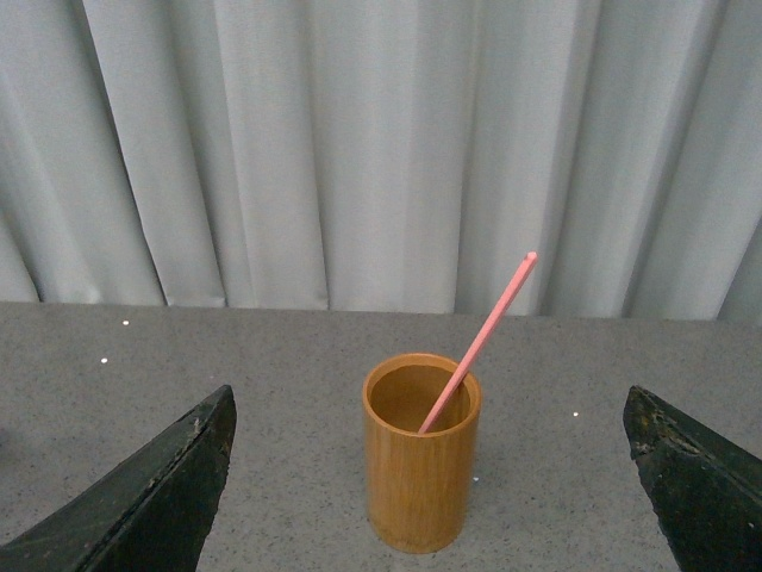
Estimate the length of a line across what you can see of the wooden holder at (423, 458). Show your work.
Actual size ≈ 7.1 cm
Opposite edges: (366, 453), (473, 453)
Size in pixels = 473 − 366 = 107 px
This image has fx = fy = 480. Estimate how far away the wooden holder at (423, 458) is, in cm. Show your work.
Distance from the camera = focal length × actual size / size in pixels = 480 × 7.1 / 107 = 31.9 cm
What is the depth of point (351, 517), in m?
0.376
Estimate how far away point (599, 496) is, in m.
0.392
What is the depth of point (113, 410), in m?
0.476
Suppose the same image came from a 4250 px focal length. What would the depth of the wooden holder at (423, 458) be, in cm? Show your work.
Distance from the camera = focal length × actual size / size in pixels = 4250 × 7.1 / 107 = 282.0 cm
